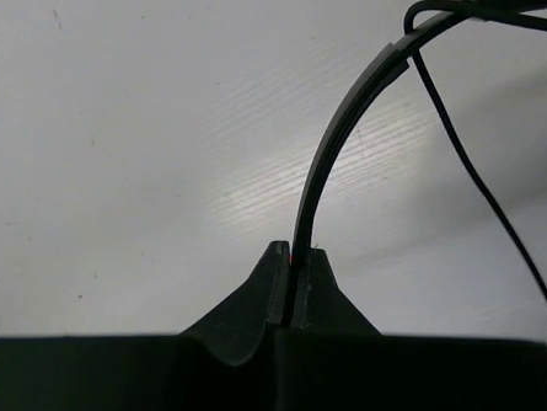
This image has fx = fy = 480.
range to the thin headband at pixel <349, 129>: 0.115 meters.
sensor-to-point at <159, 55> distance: 0.373 meters.
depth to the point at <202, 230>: 0.377 meters.
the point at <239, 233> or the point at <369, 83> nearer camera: The point at <369, 83>.
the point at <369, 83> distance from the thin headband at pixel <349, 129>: 0.012 meters.
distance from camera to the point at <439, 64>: 0.302 meters.
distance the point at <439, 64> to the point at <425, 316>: 0.169 meters.
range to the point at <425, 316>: 0.324 meters.
